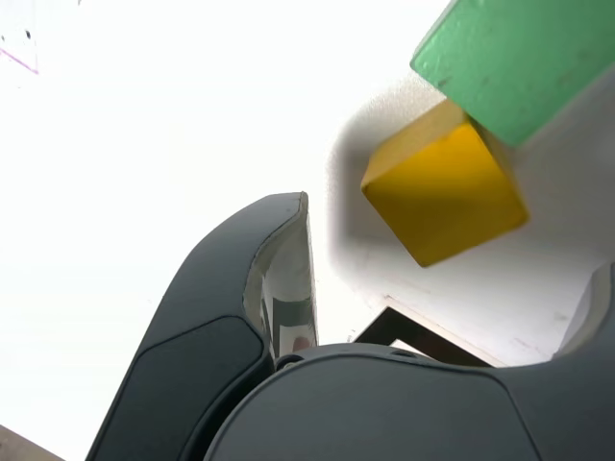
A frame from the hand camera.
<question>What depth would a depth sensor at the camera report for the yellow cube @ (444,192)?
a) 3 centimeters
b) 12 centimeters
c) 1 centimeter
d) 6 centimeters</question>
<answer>b</answer>
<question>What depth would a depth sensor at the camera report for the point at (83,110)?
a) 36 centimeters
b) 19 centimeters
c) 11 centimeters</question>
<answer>b</answer>
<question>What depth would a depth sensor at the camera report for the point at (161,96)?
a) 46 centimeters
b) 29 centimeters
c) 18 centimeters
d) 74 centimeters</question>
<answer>c</answer>
